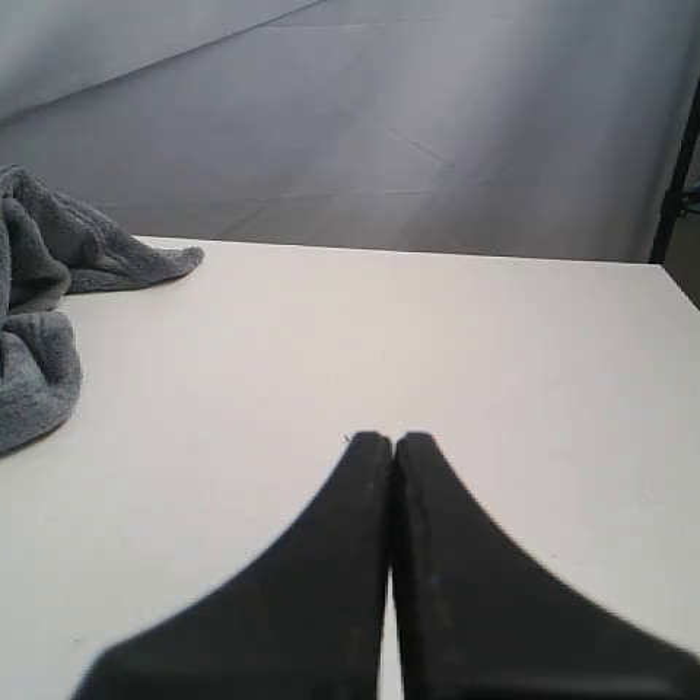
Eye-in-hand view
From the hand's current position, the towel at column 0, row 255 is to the left.
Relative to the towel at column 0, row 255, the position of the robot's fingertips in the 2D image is lower.
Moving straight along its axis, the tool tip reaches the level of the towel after 30cm.
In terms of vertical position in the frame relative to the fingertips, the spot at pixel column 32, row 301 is further up.
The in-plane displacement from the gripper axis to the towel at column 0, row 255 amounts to 22cm to the left and 4cm down.
